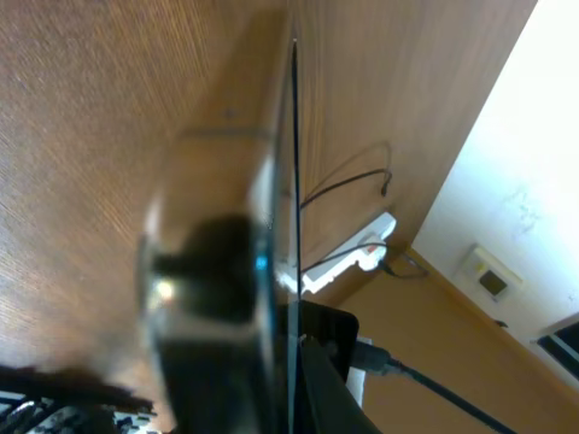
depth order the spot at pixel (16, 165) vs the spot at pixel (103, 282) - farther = spot at pixel (103, 282)
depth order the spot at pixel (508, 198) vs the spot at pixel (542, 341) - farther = spot at pixel (542, 341)
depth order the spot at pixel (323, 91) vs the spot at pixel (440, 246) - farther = spot at pixel (440, 246)
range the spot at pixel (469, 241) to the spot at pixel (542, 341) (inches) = 11.8
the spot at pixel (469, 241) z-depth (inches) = 36.5
